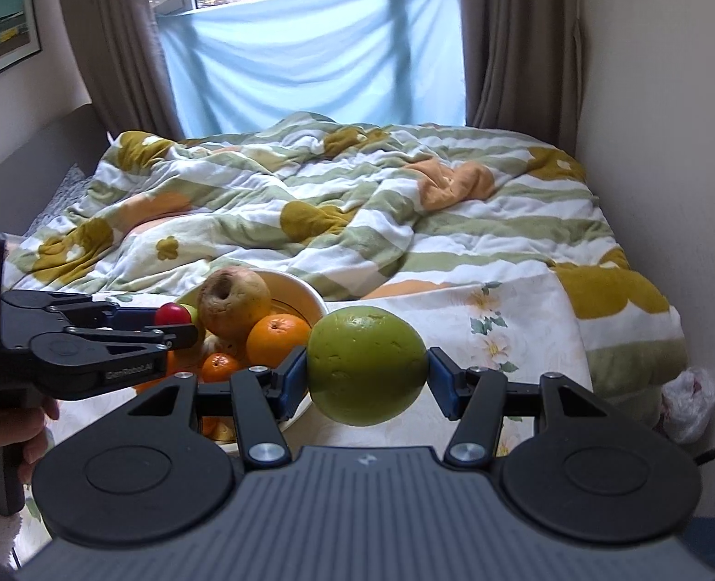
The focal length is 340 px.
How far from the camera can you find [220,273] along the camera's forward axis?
29.8 cm

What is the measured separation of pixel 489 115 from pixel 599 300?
0.98 meters

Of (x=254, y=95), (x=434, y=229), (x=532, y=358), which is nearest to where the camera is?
(x=532, y=358)

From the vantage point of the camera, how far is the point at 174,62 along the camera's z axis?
3.701ft

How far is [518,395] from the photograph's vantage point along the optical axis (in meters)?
0.09

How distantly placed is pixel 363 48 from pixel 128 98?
104.8 centimetres

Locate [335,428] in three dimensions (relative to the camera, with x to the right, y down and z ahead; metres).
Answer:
(-0.018, 0.111, 0.258)

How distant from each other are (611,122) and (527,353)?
0.92 meters

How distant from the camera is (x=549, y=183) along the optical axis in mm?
757

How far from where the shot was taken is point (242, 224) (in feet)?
2.42

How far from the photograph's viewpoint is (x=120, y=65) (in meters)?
0.96

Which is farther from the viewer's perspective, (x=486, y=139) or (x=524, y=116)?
(x=524, y=116)

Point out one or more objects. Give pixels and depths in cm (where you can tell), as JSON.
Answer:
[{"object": "big green apple", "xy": [367, 364], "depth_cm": 11.7}, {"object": "tomato", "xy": [173, 314]}, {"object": "white plastic bag", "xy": [687, 403]}, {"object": "bowl", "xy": [311, 293], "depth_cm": 31.5}]

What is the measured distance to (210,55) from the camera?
1151 millimetres

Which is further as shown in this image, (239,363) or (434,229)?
(434,229)

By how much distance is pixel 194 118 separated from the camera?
4.465ft

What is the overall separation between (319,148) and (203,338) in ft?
2.79

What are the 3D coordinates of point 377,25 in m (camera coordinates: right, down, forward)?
(0.069, -1.024, 1.034)
